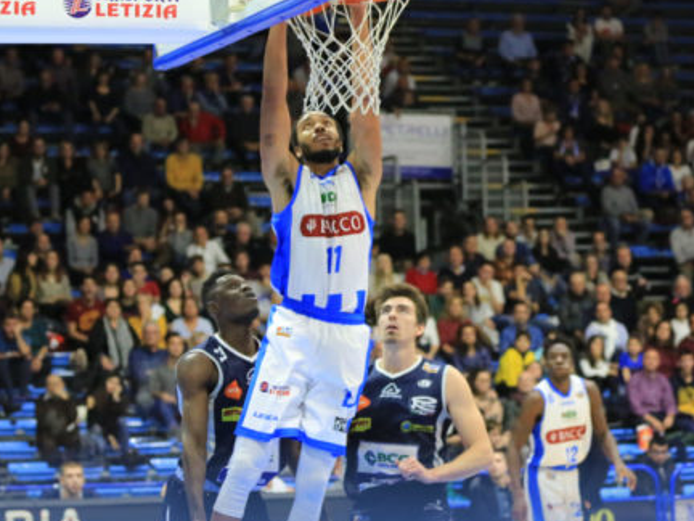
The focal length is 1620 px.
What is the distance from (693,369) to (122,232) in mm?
6254

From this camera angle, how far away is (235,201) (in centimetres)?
1824

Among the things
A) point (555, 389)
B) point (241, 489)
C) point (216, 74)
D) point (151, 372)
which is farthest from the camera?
point (216, 74)

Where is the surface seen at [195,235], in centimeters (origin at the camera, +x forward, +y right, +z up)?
(1731, -163, 27)

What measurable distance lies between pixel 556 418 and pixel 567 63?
1274 centimetres

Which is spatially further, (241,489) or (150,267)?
(150,267)

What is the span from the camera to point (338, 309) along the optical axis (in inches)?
304

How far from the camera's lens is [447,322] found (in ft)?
54.2

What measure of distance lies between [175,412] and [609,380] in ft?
15.1

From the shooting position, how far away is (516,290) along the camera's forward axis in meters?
17.6

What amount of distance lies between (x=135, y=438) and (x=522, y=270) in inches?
242

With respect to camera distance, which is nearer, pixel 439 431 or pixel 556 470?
pixel 439 431

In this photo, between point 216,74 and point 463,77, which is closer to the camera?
point 216,74

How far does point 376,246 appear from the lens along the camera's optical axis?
18234mm

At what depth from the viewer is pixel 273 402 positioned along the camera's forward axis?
300 inches

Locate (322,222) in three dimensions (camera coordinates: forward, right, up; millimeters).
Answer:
(7741, -119, 181)

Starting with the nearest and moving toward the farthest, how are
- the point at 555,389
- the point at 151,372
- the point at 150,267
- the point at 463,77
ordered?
the point at 555,389
the point at 151,372
the point at 150,267
the point at 463,77

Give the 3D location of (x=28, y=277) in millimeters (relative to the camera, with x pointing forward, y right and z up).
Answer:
(16315, -3221, -170)

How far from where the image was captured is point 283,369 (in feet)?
25.1

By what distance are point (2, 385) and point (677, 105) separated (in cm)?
1291

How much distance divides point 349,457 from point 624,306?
31.7 feet

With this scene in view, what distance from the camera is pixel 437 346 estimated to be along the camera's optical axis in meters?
15.7

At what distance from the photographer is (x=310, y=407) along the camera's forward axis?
25.3 feet
